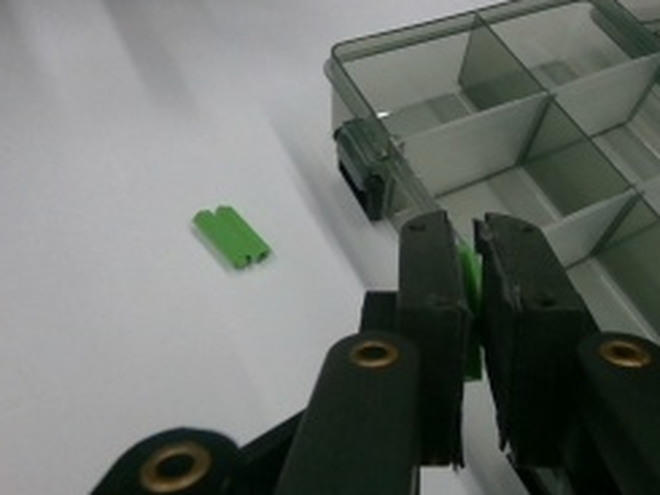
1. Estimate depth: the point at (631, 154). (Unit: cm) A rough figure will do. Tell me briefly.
It's 24 cm away.
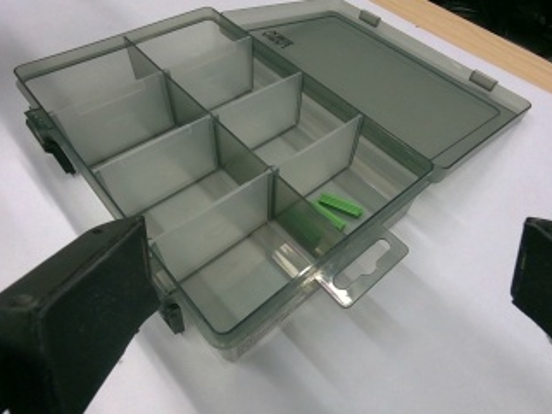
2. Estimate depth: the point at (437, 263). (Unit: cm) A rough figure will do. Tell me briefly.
It's 19 cm away.
